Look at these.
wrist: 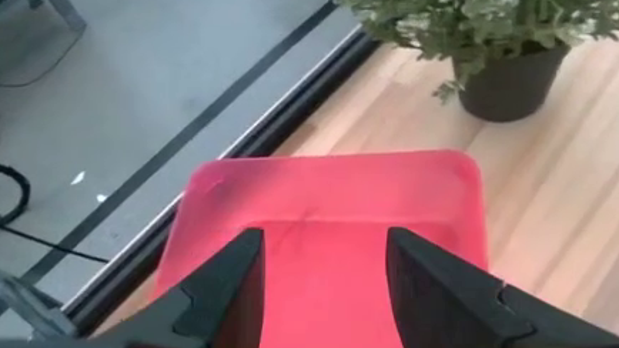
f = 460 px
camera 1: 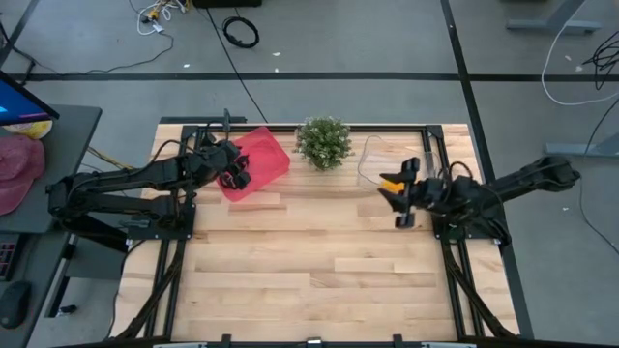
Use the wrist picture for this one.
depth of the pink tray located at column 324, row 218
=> 35.6cm
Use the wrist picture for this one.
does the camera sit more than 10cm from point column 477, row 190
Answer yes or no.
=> yes
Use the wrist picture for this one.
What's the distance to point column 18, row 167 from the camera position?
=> 187.3cm
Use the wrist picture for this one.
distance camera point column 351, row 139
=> 40.3cm
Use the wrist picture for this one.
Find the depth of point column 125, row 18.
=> 237.8cm
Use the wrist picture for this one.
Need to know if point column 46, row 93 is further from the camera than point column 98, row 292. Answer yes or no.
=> yes
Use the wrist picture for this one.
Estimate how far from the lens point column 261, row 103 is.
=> 174.6cm
